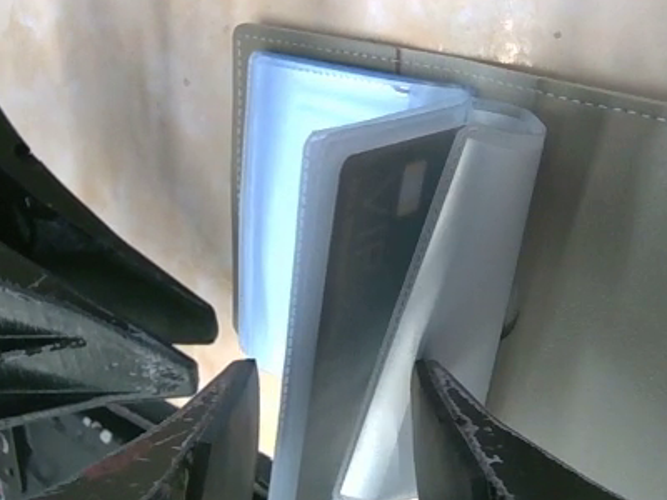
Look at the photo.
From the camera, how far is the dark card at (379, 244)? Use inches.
5.7 in
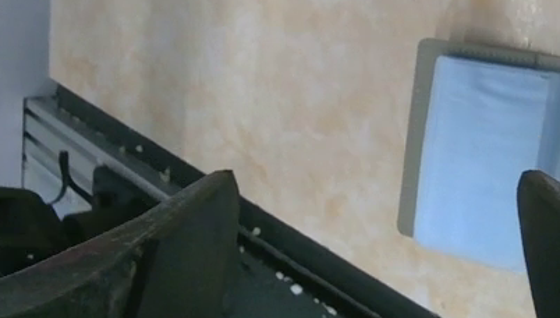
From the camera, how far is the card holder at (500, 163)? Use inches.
10.5 in
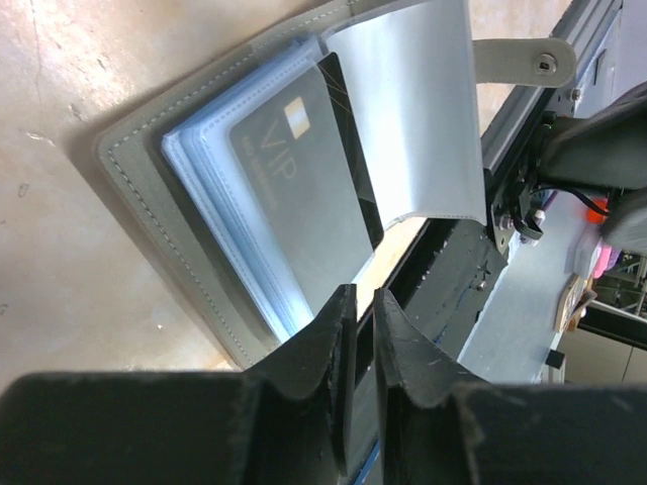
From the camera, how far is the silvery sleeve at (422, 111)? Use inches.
6.7 in
